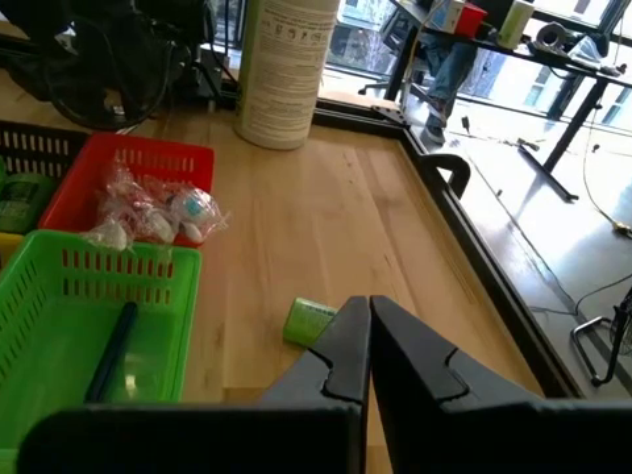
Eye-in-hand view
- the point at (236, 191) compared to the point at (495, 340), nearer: The point at (495, 340)
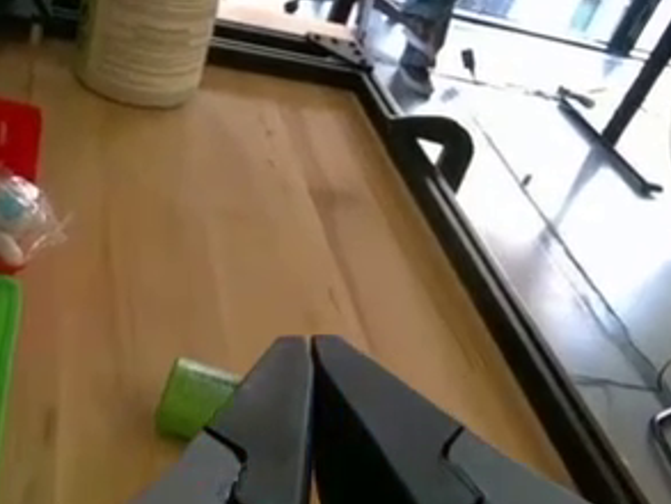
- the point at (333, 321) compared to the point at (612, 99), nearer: The point at (333, 321)
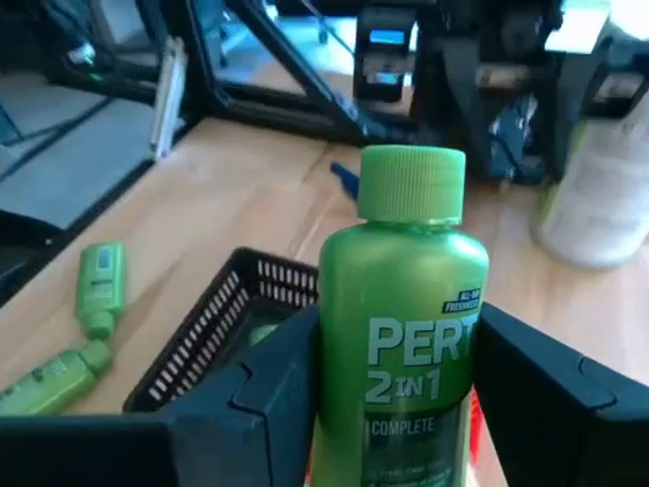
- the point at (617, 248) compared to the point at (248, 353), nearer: The point at (248, 353)
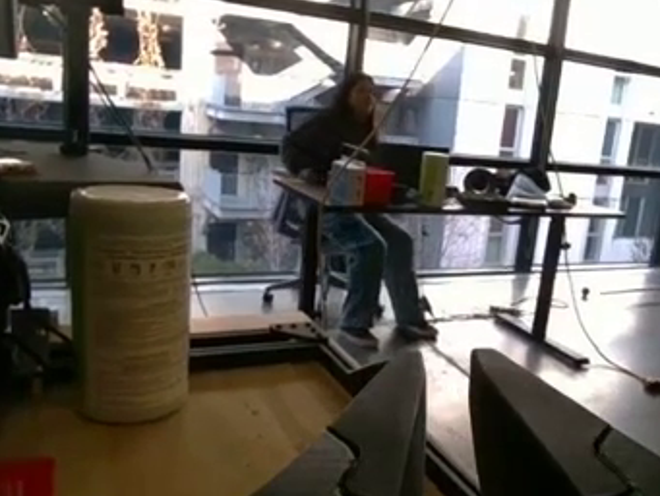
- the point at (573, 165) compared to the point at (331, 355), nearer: The point at (331, 355)
